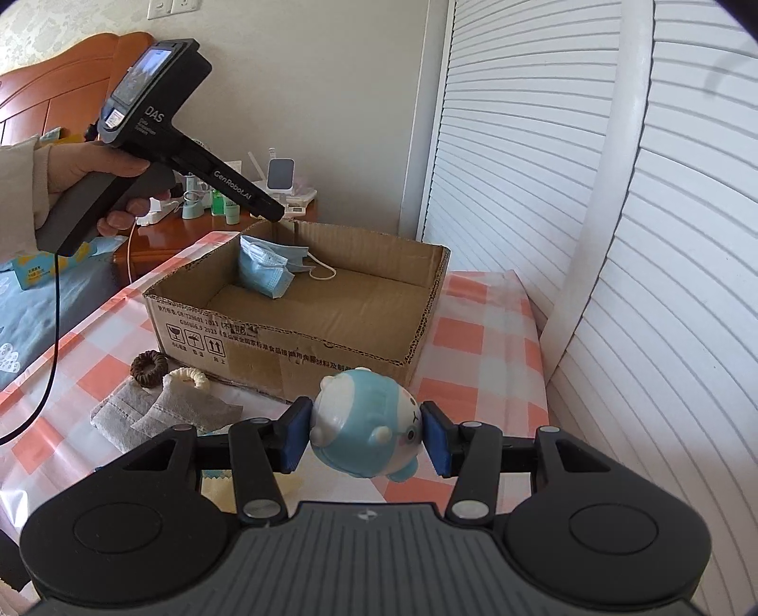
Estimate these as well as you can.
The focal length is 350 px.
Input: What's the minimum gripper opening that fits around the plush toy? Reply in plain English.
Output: Something like 4.0 centimetres.
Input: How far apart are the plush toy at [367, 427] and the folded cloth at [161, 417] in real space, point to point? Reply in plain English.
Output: Close to 21.0 centimetres.
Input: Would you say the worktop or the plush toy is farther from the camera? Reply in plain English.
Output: The worktop is more distant.
